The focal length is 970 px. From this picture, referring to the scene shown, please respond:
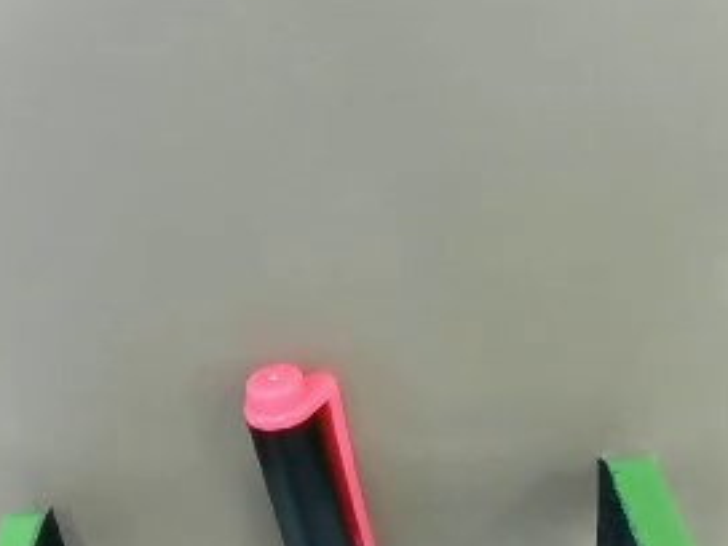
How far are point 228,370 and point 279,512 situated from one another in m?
0.023

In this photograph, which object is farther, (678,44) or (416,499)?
(416,499)

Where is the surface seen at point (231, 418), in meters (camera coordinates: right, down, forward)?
(-0.020, 0.022, 0.145)

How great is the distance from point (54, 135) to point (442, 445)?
74 mm

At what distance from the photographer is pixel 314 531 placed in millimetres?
142

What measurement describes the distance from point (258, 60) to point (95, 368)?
0.172 ft

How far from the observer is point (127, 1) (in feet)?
0.383

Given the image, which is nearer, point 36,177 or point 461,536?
point 36,177

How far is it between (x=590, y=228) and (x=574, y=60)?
0.024m

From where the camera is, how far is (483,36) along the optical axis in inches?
4.78

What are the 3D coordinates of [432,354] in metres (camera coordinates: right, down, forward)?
(0.010, 0.012, 0.141)

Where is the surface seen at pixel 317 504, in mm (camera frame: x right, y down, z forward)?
(-7, 34, 140)

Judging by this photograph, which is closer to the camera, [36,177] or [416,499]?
[36,177]

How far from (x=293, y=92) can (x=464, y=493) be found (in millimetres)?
71

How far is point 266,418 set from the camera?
0.133 m

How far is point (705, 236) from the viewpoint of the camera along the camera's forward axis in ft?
0.445

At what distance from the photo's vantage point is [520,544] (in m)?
0.159

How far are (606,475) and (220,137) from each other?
0.249ft

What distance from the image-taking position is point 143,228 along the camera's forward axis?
13.0cm

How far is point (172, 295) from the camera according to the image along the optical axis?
0.135 m

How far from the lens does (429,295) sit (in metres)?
0.137
